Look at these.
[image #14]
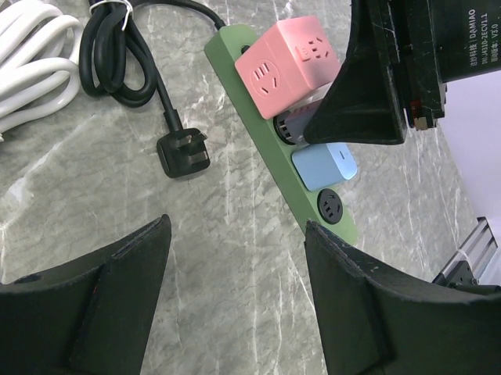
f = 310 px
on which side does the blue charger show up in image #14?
Right.

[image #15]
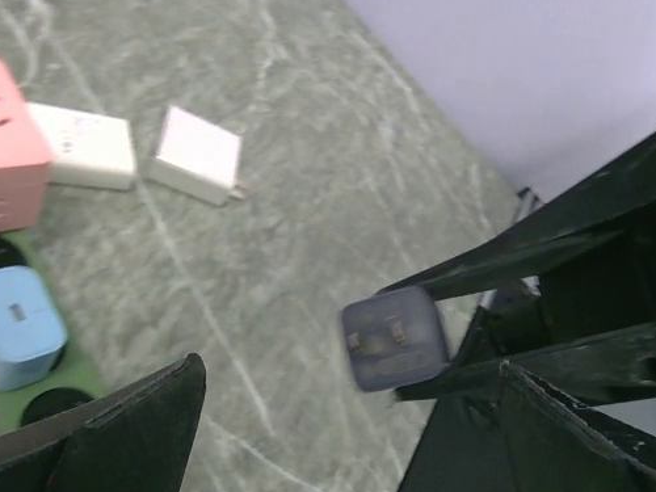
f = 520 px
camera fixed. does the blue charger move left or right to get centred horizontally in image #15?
Right.

